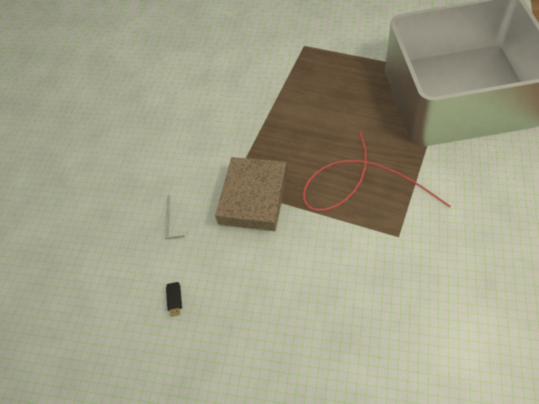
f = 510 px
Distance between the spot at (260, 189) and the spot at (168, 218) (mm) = 153mm
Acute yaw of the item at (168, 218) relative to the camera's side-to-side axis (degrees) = 86 deg
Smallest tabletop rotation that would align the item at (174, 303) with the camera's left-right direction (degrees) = 80 deg
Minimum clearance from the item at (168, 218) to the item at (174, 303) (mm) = 75mm
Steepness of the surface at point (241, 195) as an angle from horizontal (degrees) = 0 deg
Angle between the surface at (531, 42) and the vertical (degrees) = 0 deg
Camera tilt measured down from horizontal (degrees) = 57 deg
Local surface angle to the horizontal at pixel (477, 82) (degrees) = 0 deg
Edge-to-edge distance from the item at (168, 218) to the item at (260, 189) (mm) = 54mm
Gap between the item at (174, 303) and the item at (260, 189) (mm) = 107mm
